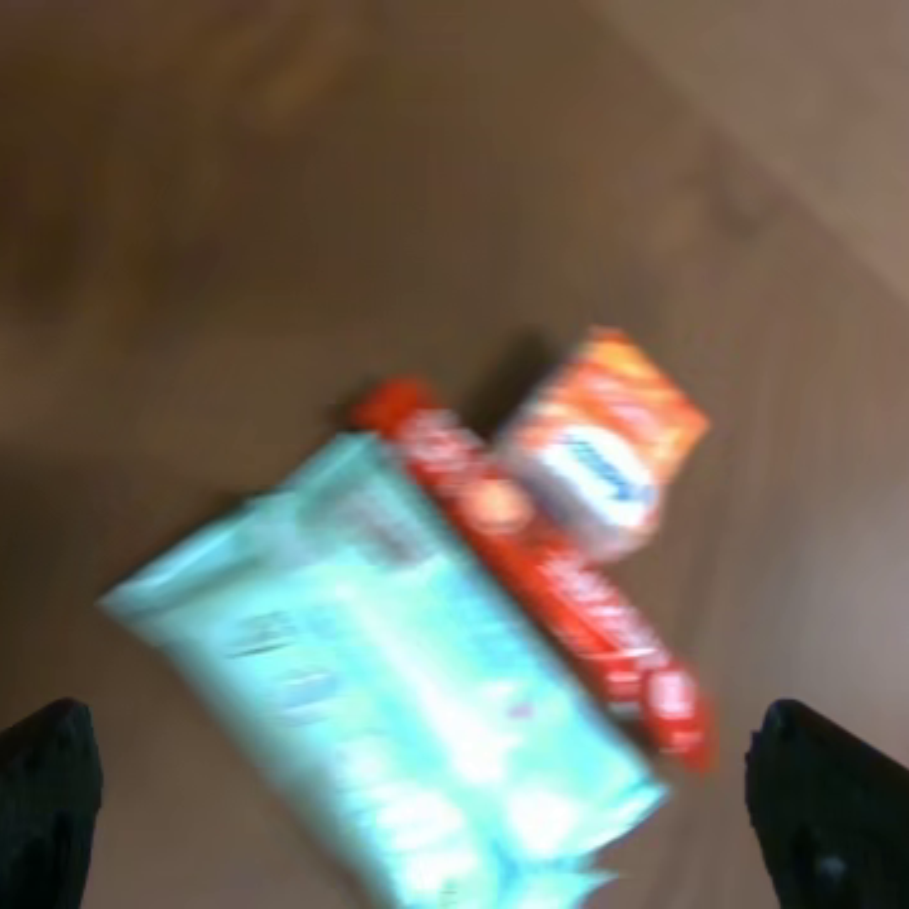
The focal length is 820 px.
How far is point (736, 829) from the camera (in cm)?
26.8
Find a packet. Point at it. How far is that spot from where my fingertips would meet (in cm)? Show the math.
Where the fingertips would meet: pixel (415, 744), depth ~ 9.5 cm
Packet: pixel (571, 597), depth ~ 25.8 cm
Forward = object depth - fingertip depth = 25.8 - 9.5 = 16.3 cm
Right of the fingertips ~ 4.8 cm
Down from the fingertips ~ 1.1 cm
Total distance = sqrt(forward**2 + right**2 + down**2) = sqrt(16.3**2 + 4.8**2 + 1.1**2) = 17.0 cm
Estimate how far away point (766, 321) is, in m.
0.430
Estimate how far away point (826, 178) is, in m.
0.515
